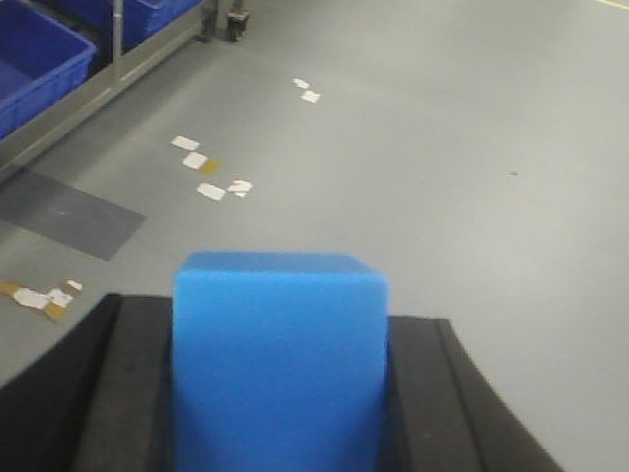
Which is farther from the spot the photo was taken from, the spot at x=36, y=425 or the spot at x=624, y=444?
The spot at x=624, y=444
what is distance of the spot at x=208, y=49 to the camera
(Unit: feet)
7.3 feet
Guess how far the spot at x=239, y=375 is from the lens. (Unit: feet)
0.4 feet
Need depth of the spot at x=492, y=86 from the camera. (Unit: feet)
7.6 feet
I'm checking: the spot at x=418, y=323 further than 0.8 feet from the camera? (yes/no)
No
